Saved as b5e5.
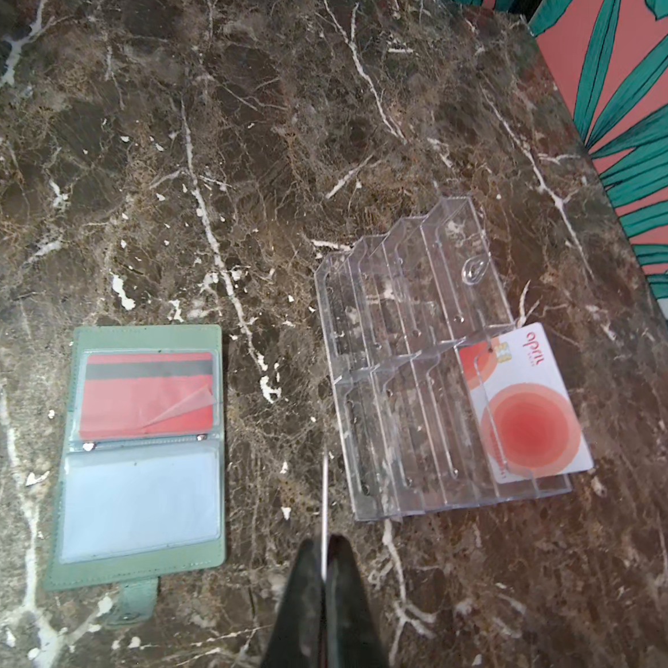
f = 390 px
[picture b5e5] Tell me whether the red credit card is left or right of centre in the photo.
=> Left.
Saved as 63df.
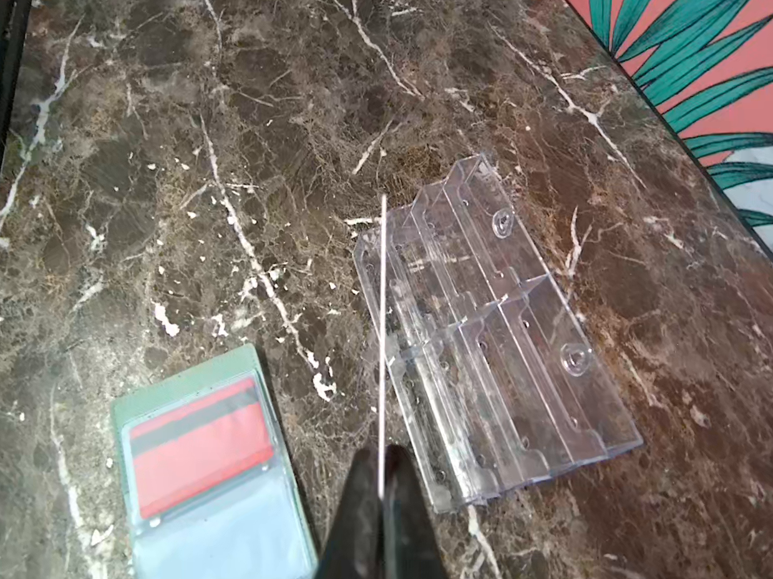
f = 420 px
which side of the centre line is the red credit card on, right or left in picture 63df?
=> Left.
